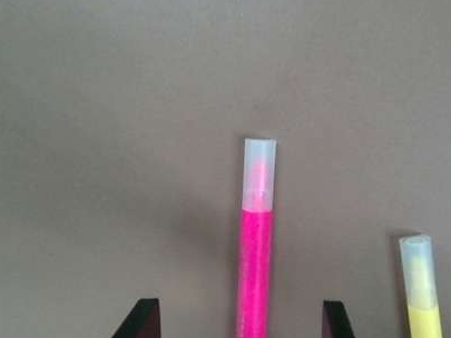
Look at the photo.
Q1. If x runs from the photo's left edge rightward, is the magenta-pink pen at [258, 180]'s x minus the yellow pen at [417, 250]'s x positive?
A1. no

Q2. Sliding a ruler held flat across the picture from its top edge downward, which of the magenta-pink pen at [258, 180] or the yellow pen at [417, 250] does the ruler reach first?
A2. the magenta-pink pen

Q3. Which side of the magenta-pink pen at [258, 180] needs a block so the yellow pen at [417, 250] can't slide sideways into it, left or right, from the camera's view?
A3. right

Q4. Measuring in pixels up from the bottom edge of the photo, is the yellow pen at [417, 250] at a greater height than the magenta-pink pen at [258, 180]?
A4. no

